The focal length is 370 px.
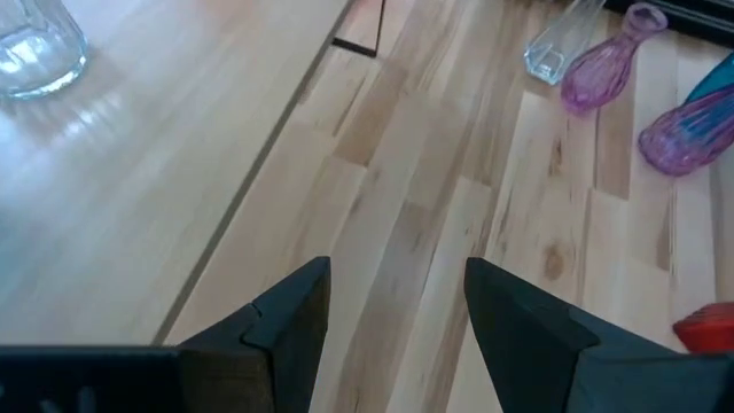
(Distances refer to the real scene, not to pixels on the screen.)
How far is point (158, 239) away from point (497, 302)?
0.16 meters

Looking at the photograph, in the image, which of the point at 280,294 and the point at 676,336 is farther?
the point at 676,336

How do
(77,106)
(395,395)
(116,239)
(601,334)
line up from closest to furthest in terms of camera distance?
(601,334) → (116,239) → (77,106) → (395,395)

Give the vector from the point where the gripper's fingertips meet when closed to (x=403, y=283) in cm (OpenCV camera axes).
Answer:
(1.9, 4.6, 21.7)

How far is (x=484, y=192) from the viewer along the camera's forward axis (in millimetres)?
374

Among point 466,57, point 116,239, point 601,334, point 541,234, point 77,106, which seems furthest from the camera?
point 466,57

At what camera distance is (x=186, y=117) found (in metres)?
0.20

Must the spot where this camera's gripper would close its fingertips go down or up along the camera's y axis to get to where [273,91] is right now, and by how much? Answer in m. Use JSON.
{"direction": "up", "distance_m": 0.089}

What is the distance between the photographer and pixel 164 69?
21.6 centimetres

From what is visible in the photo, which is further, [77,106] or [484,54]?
[484,54]

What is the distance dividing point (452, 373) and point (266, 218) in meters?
0.21

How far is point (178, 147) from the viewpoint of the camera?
0.20 meters

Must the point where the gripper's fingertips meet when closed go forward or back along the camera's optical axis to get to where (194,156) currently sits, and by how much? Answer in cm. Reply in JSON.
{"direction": "forward", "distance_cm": 8.5}

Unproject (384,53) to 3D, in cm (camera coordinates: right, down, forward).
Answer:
(1.8, -18.6, 44.1)

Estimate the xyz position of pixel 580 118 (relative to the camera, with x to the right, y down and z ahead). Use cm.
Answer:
(24.6, -10.6, 42.9)

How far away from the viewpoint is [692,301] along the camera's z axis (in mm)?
346

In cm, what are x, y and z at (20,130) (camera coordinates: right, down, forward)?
(-18.0, -4.1, 19.0)

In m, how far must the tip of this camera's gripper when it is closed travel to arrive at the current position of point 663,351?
0.06

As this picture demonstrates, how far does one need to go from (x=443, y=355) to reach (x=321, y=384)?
0.10 meters

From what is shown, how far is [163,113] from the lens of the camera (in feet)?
0.67

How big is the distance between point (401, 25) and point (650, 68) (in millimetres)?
329

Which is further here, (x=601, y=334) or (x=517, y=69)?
(x=517, y=69)

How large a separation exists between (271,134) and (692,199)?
0.45m

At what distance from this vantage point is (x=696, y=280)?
356 mm

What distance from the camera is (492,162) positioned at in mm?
390

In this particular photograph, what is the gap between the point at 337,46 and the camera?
1.436 ft

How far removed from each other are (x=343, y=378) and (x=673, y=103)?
19.83 inches
